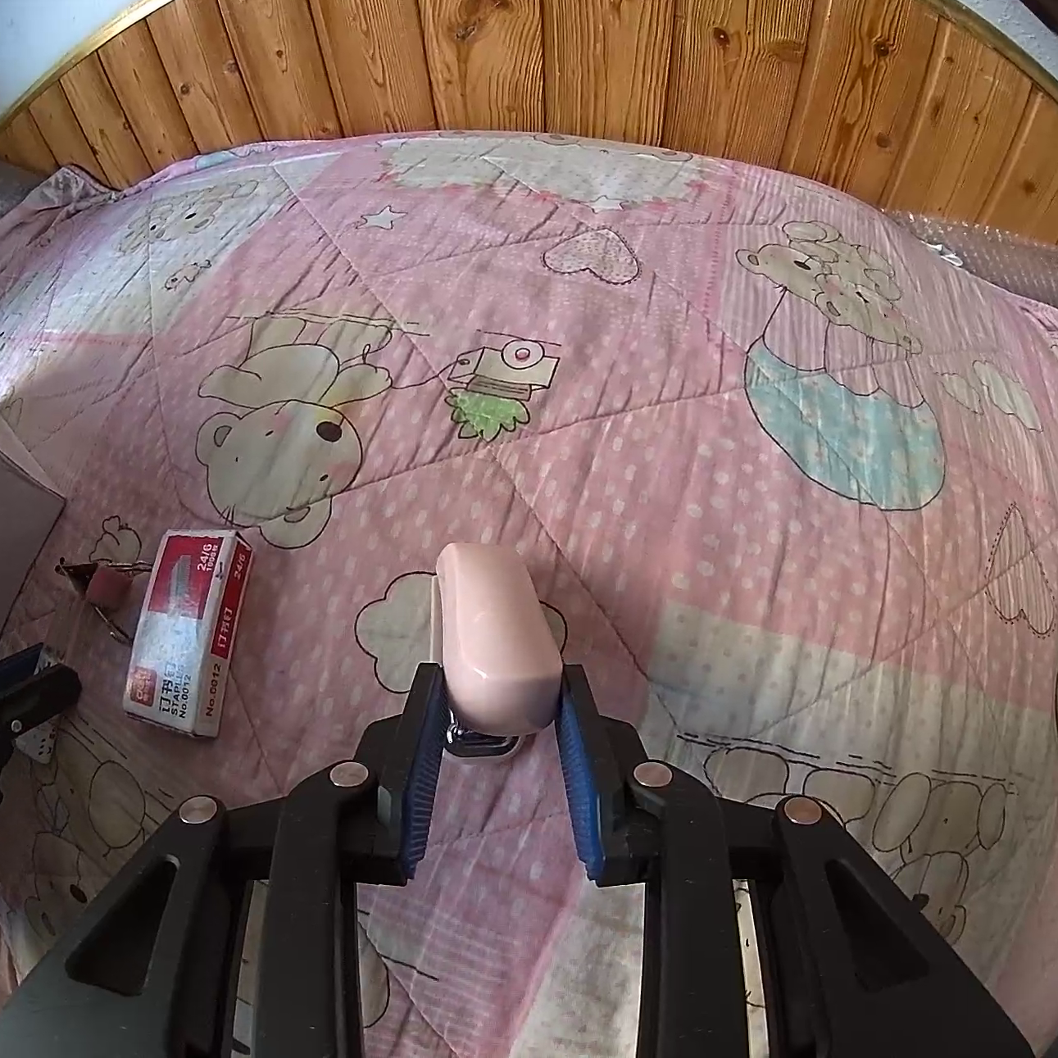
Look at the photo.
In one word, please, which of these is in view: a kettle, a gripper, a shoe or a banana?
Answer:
Gripper
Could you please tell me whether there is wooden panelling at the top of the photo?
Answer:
Yes, there is
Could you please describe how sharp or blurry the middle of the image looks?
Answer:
Fairly sharp and clear
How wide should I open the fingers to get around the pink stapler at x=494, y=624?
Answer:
27 mm
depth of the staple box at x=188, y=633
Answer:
135 mm
